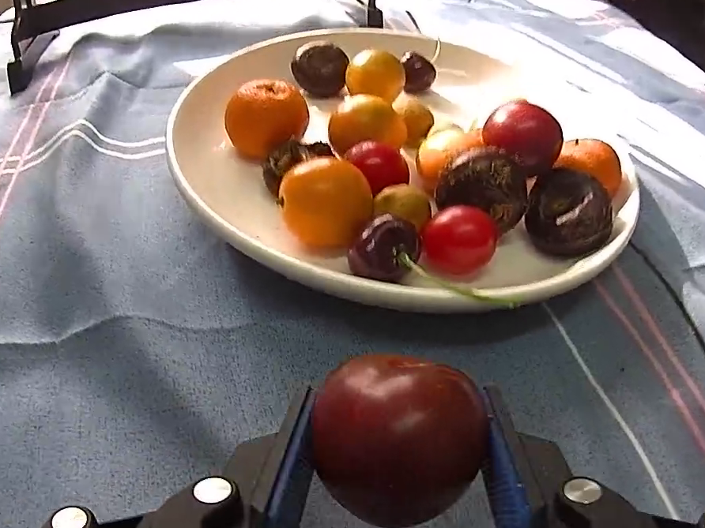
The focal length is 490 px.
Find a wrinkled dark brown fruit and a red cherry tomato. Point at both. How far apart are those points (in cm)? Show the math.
Wrinkled dark brown fruit: at (486, 180), depth ≈ 20.4 cm
Red cherry tomato: at (460, 241), depth ≈ 19.6 cm
Gap across the image ≈ 3.0 cm
Depth gap = 20.4 - 19.6 = 0.8 cm
Total distance = sqrt(gap across the image^2 + depth gap^2) = sqrt(3.0^2 + 0.8^2) = 3.1 cm
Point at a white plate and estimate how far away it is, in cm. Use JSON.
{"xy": [223, 187], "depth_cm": 22.6}
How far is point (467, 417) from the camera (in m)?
0.101
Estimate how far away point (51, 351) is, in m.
0.162
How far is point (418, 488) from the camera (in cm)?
9.4
